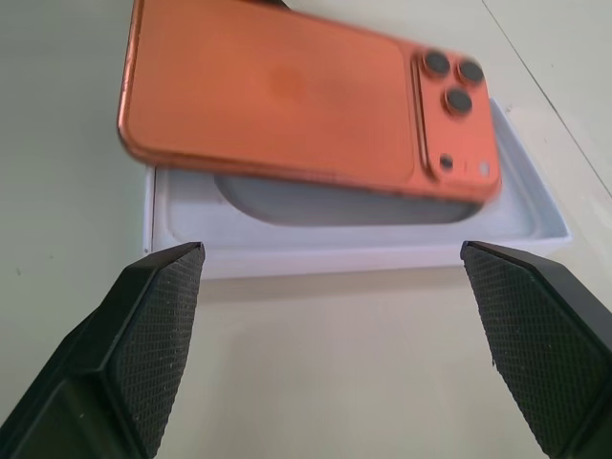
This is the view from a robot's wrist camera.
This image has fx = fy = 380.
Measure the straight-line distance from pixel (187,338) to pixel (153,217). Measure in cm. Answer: 6.9 centimetres
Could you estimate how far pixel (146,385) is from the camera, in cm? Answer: 6.5 centimetres
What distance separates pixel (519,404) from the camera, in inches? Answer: 3.0 inches
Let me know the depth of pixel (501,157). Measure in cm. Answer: 22.0 centimetres
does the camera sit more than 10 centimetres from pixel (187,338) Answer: No
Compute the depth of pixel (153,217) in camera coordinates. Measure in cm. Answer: 14.1 centimetres
